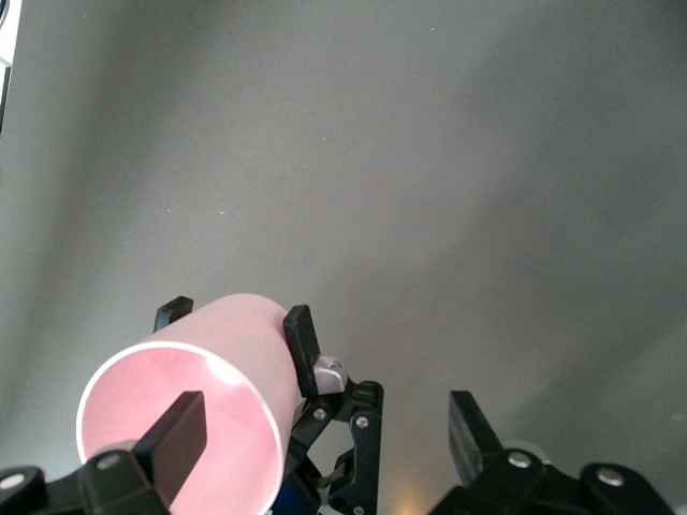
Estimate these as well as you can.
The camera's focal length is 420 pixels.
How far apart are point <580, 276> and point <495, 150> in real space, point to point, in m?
0.200 m

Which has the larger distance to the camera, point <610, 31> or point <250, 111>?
point <250, 111>

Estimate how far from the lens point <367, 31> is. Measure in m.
0.429 m

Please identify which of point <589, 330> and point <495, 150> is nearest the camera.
point <495, 150>

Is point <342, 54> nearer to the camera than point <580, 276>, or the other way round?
point <342, 54>

